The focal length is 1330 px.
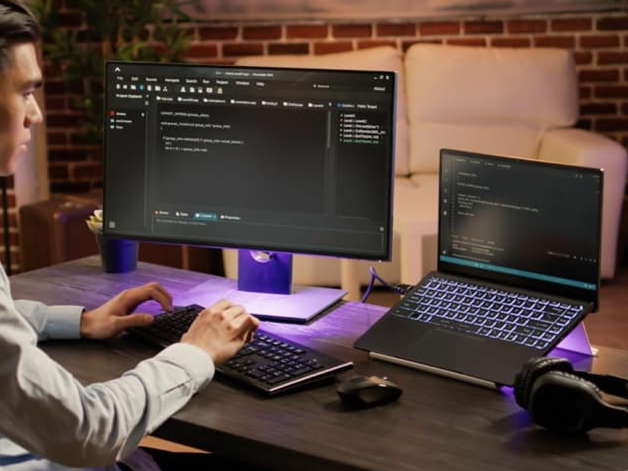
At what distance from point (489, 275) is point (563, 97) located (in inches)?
132

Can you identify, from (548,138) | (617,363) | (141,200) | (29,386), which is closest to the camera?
(29,386)

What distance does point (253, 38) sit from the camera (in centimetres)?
590

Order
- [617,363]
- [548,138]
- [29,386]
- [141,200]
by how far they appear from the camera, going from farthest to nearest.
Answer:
1. [548,138]
2. [141,200]
3. [617,363]
4. [29,386]

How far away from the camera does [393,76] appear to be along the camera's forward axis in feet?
7.91

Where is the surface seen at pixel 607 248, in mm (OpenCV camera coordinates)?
(1142, 49, 5173)

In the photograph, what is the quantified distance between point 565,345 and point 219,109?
0.80 metres

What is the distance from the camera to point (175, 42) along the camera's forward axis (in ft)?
17.4

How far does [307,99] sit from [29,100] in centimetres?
71

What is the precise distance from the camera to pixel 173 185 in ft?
8.60

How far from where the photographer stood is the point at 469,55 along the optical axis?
5571 mm

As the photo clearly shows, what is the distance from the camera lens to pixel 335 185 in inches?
98.5

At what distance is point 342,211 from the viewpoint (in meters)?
2.50

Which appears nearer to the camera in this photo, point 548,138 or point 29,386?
point 29,386

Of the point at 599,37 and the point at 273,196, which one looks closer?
the point at 273,196

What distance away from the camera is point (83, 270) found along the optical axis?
285cm

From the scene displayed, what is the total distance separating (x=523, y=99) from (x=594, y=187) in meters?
3.38

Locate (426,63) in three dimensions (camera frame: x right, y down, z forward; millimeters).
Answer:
(471, -721, 5565)

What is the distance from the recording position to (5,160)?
6.09 ft

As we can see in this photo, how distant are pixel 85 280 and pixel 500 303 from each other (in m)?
0.93

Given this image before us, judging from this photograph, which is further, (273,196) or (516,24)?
(516,24)

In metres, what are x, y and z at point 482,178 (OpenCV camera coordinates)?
(0.30, -0.10, 2.33)

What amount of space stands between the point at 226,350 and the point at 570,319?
1.86 feet
